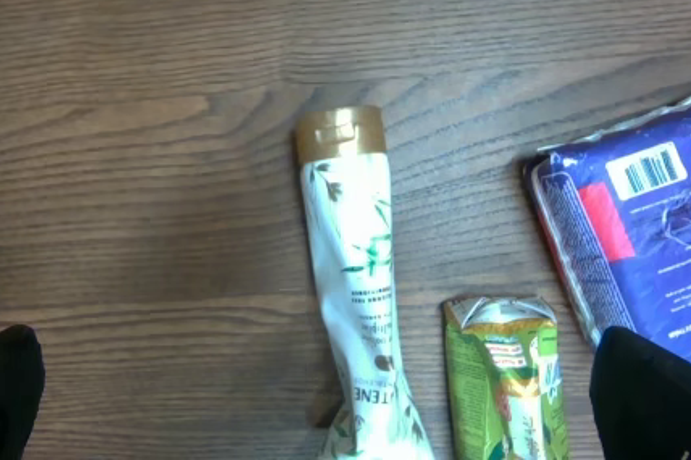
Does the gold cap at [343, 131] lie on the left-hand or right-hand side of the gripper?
right
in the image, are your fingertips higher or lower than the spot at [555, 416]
higher
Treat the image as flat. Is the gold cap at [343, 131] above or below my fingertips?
above
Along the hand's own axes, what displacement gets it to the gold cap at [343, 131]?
1.9 centimetres to the right, then 2.7 centimetres down, then 17.8 centimetres forward
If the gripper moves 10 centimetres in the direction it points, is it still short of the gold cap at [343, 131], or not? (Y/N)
Y
